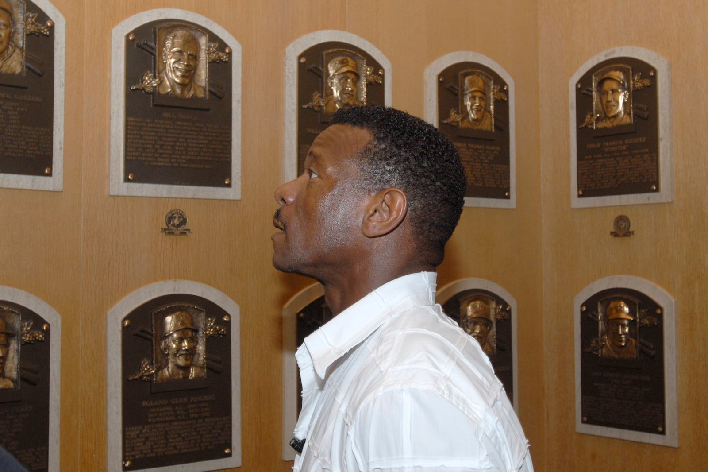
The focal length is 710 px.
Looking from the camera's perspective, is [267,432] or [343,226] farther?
[267,432]

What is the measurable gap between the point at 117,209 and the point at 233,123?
577 mm

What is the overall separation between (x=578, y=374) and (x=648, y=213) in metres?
0.85

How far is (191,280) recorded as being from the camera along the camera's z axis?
109 inches

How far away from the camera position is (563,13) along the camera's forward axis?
364 cm

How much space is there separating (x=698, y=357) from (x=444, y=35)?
1.89m

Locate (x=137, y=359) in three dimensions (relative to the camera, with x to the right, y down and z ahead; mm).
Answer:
(-809, 461, 2646)

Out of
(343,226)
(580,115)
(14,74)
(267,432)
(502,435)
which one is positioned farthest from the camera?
(580,115)

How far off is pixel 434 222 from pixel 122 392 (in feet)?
5.11

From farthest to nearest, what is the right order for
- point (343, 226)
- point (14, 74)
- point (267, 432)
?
point (267, 432) > point (14, 74) > point (343, 226)

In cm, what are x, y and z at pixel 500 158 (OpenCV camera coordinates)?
(74, -39, 357)

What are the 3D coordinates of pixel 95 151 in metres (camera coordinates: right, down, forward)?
(-0.96, -0.31, 2.62)

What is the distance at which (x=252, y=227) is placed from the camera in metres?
2.92

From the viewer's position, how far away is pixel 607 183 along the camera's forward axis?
342 cm

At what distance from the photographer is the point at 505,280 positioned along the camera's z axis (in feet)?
11.7

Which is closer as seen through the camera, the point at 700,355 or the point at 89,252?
the point at 89,252

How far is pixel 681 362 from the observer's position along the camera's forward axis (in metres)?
3.15

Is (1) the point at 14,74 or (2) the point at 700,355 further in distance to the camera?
(2) the point at 700,355

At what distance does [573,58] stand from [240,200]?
6.21ft

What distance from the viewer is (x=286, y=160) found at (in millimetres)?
2979

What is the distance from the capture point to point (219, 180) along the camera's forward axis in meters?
2.83

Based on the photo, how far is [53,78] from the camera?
2535 mm

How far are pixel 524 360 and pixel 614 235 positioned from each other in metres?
0.77
